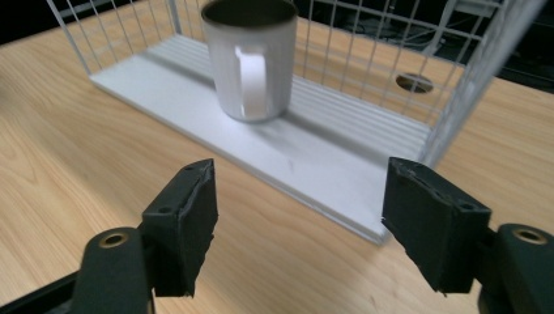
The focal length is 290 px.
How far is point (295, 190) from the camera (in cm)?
24.9
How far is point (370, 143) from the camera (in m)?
0.29
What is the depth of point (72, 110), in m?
0.34
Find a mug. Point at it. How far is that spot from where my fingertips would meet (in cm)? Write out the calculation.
Where the fingertips would meet: pixel (299, 173), depth ≈ 11.2 cm
Mug: pixel (248, 84), depth ≈ 22.0 cm
Forward = object depth - fingertip depth = 22.0 - 11.2 = 10.8 cm
Right of the fingertips ≈ -3.0 cm
Down from the fingertips ≈ -6.2 cm
Total distance = sqrt(forward^2 + right^2 + down^2) = sqrt(10.8^2 + (-3.0)^2 + (-6.2)^2) = 12.8 cm
